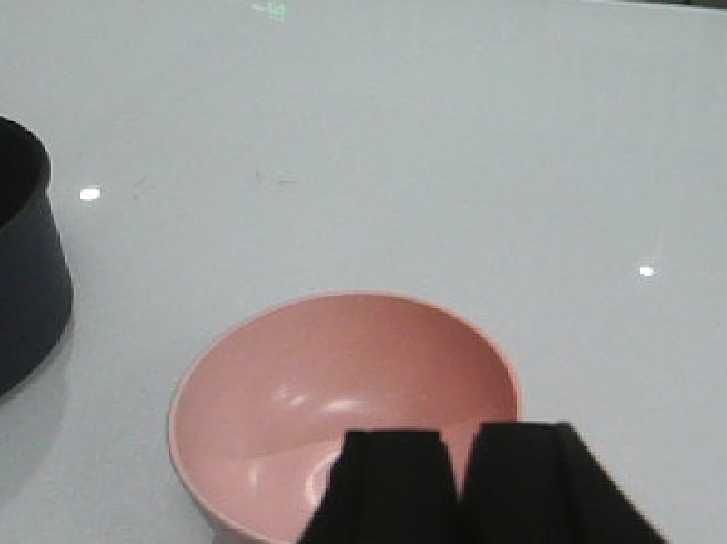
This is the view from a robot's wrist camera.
> Work out how far the spot at pixel (x=602, y=120) is from the camera's viewpoint.
(1) 25.4 inches
(2) 12.5 inches
(3) 17.8 inches
(1)
> Relative to the camera, is the spot at pixel (x=198, y=131) farther off than the spot at pixel (x=512, y=294)?
(1) Yes
(2) No
(1)
> Give an estimate of the distance between the spot at pixel (x=120, y=408) and the spot at pixel (x=512, y=294).
(1) 4.4 inches
(2) 8.2 inches
(2)
> how far is it the spot at pixel (x=635, y=111) to the spot at pixel (x=198, y=131)
(1) 12.6 inches
(2) 3.5 inches
(3) 8.2 inches
(4) 5.3 inches
(1)
> Find the distance between the spot at pixel (x=120, y=408) and the camera.
(1) 28.0 inches
(2) 16.9 inches
(2)
